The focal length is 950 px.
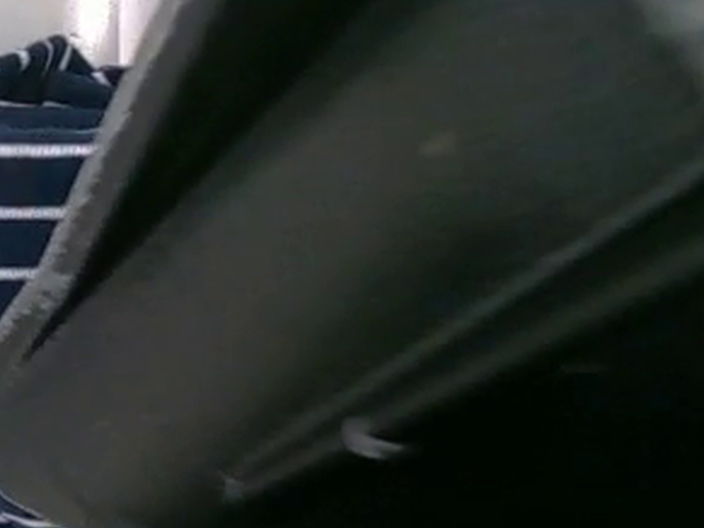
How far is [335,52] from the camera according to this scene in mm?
54

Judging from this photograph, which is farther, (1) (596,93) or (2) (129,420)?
(2) (129,420)

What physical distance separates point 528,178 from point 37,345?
46 millimetres

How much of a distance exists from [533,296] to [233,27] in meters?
0.02

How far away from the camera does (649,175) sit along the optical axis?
50 mm

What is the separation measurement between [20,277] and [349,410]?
54 millimetres

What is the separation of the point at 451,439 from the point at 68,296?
1.28 inches

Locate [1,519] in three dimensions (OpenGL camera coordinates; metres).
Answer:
(-0.046, -0.033, -0.116)

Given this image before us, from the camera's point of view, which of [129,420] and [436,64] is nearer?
[436,64]

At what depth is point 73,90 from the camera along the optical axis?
0.13 metres

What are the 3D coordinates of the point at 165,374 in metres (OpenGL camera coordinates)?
(-0.014, -0.008, -0.071)

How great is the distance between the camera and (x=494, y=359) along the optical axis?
0.187 feet

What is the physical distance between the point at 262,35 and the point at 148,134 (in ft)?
0.03

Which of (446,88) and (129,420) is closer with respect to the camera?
(446,88)

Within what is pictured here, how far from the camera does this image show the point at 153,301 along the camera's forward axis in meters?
0.07

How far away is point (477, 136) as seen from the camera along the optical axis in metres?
0.05

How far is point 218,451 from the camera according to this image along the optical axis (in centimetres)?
7.1

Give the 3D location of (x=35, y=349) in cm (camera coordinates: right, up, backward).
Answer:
(-2.8, -0.7, -7.9)

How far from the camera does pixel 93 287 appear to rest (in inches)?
2.82

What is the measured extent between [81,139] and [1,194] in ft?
0.04

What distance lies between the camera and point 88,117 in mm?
109
